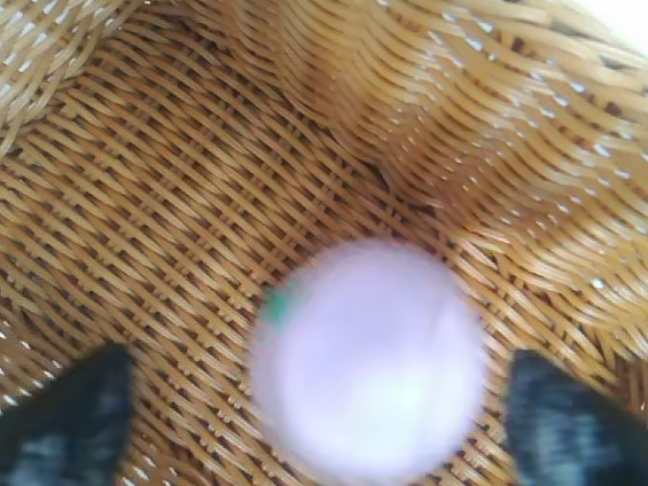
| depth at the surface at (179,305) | 19.1 cm |
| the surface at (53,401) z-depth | 9.2 cm |
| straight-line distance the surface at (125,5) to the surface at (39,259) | 9.0 cm |
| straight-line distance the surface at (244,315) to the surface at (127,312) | 3.8 cm |
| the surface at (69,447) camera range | 9.3 cm |
